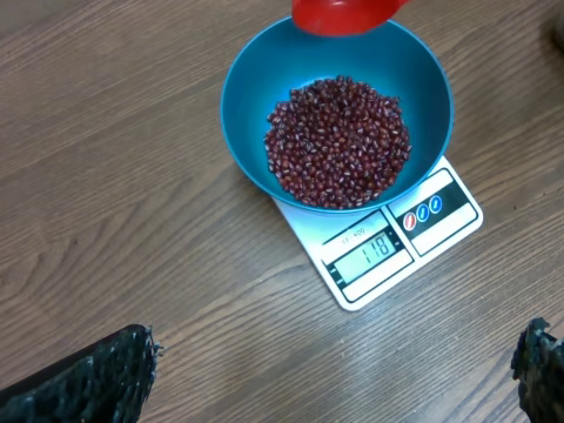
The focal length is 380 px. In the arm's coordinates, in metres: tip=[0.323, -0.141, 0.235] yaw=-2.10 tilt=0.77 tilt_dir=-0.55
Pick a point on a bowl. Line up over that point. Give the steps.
Bowl: pixel (242, 81)
Going straight down, the gripper lands at: (332, 340)
Gap right in the image ≈ -0.072 m
Gap up in the image ≈ 0.191 m
Image right, in the arm's axes = (cos(yaw), sin(yaw)) = (cos(-2.10), sin(-2.10)) = (-0.505, -0.863)
Image up, in the arm's axes = (-sin(yaw), cos(yaw)) = (0.863, -0.505)
Move = gap right × image right + gap up × image up = -0.072 × (-0.505, -0.863) + 0.191 × (0.863, -0.505) = (0.201, -0.034) m
Goal = tip + move = (0.323, -0.141) + (0.201, -0.034) = (0.524, -0.175) m
Length of the move = √(0.201² + (-0.034)²) = 0.204 m
Lined up to begin with (within 0.02 m)? 0.204 ≥ 0.02, so no
